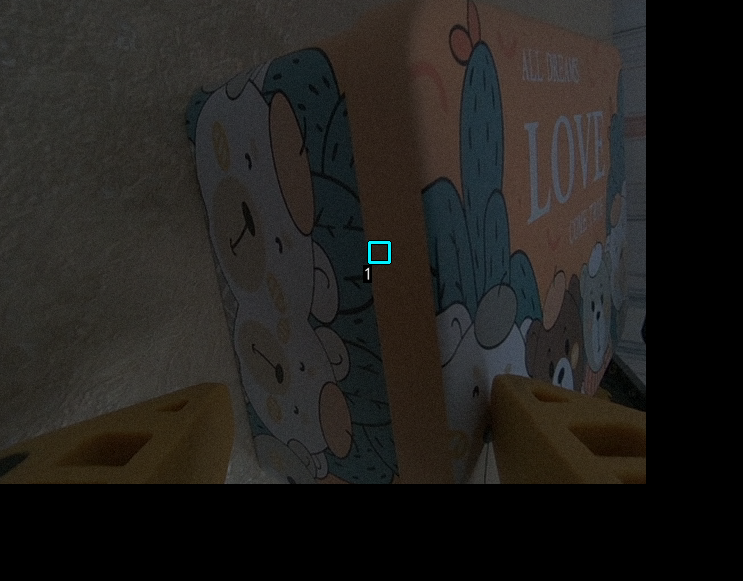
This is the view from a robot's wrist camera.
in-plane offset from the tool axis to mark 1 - Right 3 mm and up 32 mm.
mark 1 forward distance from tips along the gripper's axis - 8 mm.
